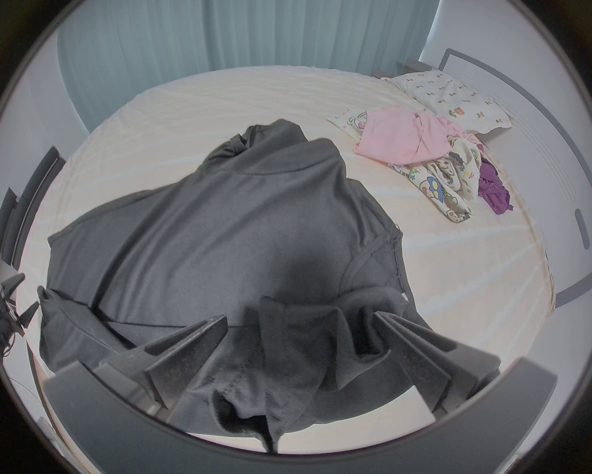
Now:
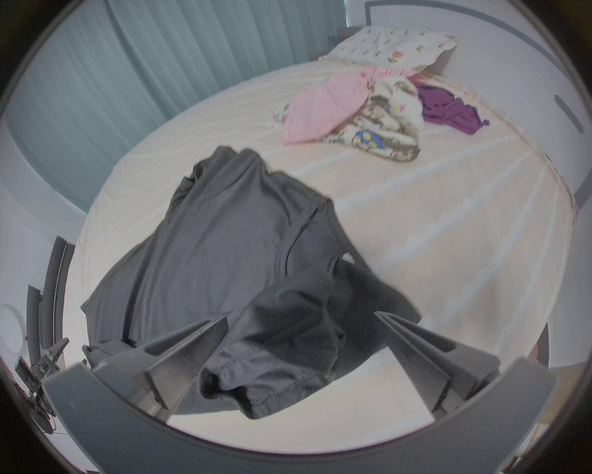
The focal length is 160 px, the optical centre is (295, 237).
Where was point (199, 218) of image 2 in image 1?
[247, 192]
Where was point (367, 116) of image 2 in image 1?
[441, 168]
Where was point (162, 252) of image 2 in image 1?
[180, 213]
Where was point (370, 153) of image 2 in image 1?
[431, 201]
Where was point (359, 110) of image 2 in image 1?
[437, 159]
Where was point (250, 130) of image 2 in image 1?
[317, 119]
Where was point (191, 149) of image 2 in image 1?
[240, 107]
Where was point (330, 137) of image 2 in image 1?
[402, 169]
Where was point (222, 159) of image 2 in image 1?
[288, 135]
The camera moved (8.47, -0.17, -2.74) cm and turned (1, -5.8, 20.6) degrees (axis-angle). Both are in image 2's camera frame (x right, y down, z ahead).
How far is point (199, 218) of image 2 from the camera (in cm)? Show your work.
In image 1: (247, 192)
Lens distortion: too large to triangulate
Depth by eye ≈ 20.2 cm
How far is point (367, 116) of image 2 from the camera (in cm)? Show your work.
In image 1: (441, 168)
Lens distortion: too large to triangulate
Depth by eye ≈ 19.0 cm
